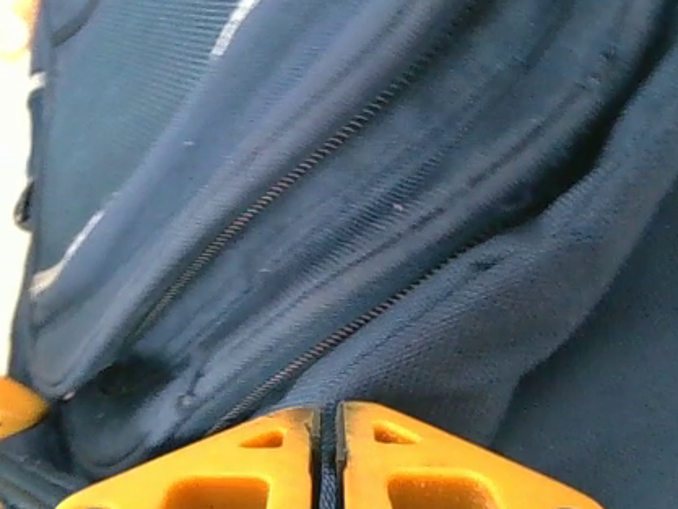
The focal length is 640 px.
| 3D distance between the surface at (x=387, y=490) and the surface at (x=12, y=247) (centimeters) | 61.6 |
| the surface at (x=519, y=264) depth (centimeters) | 10.3 |
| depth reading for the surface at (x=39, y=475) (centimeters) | 20.5 |
